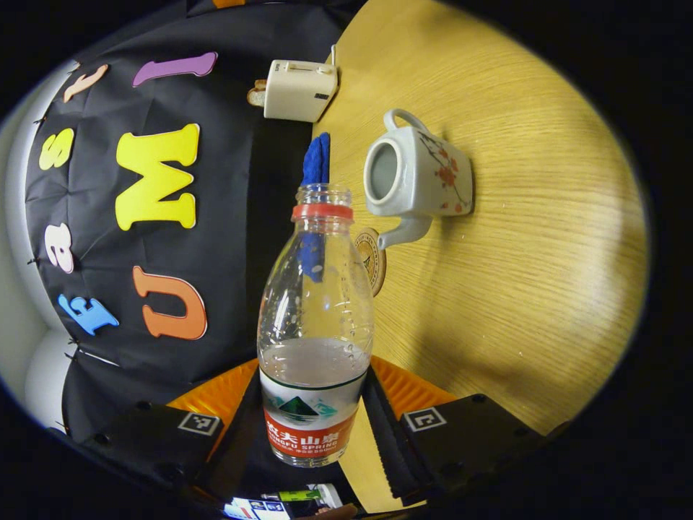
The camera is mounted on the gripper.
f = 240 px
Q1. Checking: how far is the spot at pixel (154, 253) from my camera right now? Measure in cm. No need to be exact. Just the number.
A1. 53

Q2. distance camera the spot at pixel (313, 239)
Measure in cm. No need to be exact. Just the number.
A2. 9

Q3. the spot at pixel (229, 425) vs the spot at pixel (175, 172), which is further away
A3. spot at pixel (175, 172)

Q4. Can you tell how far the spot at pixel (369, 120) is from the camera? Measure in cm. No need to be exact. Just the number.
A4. 33

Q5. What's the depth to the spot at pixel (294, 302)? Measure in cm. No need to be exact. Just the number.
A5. 9

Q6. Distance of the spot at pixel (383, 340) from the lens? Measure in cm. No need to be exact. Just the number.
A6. 29

